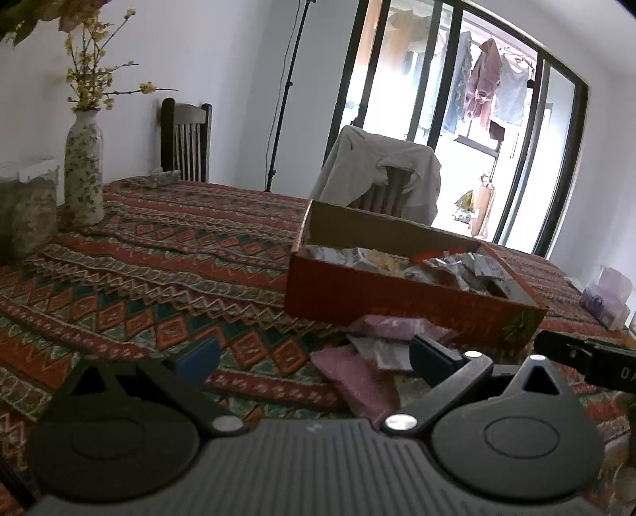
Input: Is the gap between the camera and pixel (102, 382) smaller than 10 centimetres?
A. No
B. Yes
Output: B
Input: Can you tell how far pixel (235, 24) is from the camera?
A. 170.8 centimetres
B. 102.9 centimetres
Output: B
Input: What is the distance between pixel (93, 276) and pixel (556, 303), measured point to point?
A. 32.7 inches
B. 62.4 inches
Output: A
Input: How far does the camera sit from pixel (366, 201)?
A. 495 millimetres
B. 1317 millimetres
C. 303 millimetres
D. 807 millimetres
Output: B
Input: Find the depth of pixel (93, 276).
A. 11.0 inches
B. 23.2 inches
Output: A
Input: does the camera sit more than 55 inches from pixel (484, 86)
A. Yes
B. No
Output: A
